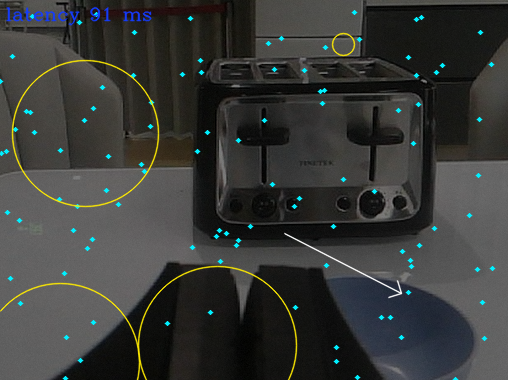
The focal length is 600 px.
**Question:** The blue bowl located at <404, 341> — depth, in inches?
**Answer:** 17.5 inches.

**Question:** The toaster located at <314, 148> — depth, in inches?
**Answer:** 24.8 inches.

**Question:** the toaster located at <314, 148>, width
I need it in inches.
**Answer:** 9.9 inches.

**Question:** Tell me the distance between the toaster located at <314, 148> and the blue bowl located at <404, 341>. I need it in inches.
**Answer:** 9.6 inches.

